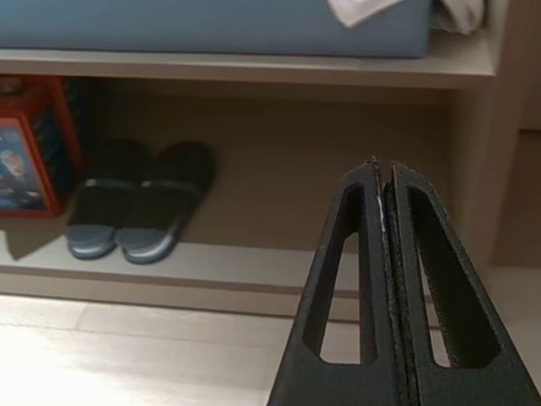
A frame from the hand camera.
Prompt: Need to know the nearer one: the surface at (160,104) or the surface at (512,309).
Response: the surface at (512,309)

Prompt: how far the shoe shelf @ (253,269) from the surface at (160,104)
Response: 509 millimeters

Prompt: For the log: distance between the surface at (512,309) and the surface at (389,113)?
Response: 472 millimeters

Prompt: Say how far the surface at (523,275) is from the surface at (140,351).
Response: 614 millimeters

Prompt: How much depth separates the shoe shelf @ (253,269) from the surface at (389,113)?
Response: 273 millimeters

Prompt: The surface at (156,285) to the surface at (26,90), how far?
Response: 370 millimeters

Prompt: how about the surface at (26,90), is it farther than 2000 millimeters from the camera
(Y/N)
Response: N

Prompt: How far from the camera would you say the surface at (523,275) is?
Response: 951 millimeters

